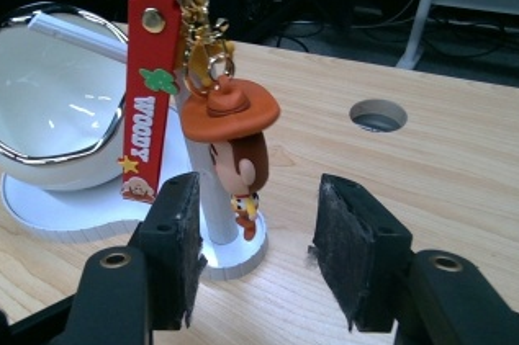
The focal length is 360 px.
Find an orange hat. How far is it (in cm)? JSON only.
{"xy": [230, 115], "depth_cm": 12.3}
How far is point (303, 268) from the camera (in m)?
0.229
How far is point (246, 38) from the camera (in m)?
1.601
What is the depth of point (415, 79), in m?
0.351
